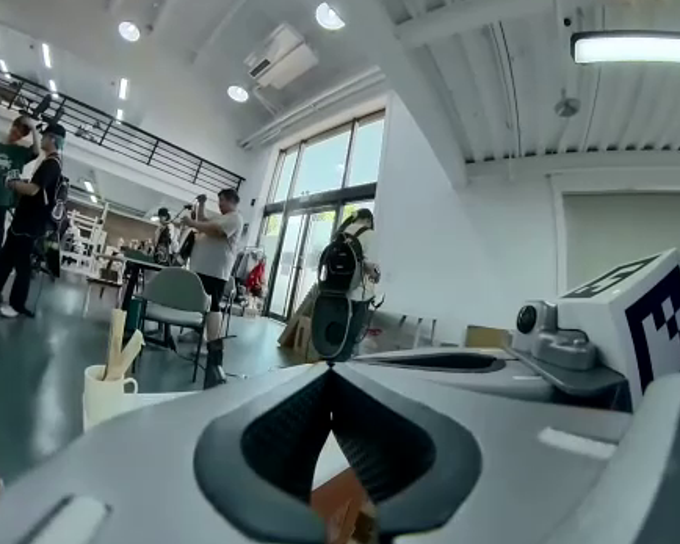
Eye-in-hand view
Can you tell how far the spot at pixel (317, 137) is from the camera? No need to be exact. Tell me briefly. That's 5.1 m.
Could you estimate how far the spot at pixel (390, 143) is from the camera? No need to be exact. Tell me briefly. About 3.4 m.
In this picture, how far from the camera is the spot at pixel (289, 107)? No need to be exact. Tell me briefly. About 5.1 m.
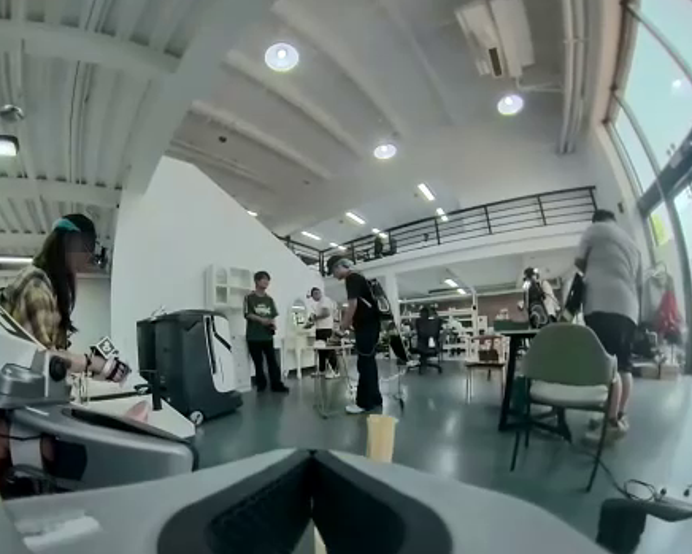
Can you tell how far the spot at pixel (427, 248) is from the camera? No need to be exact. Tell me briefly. That's 6.0 m.
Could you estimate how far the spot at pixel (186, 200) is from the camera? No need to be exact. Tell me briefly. About 3.1 m.
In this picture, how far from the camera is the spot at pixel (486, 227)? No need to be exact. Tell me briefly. About 5.5 m.
